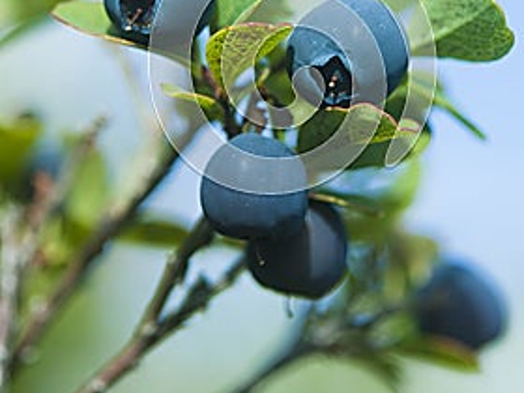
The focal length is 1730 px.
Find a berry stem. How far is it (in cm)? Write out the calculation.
Pixel: (92, 253)
Endpoints: (8, 367), (189, 133)
Apparent size = sqrt((189 - 8)**2 + (367 - 133)**2) = 296 px
True size ~ 2.8 cm
Distance = focal length * true size / apparent size = 1730 * 2.8 / 296 = 16.4 cm
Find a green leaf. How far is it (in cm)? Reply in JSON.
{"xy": [350, 128], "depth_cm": 13.5}
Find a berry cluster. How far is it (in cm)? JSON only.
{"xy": [266, 163], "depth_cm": 13.4}
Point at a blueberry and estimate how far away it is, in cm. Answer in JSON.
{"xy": [347, 53], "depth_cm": 13.3}
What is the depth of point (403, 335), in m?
0.190
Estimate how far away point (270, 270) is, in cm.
14.4
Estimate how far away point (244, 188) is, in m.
0.134
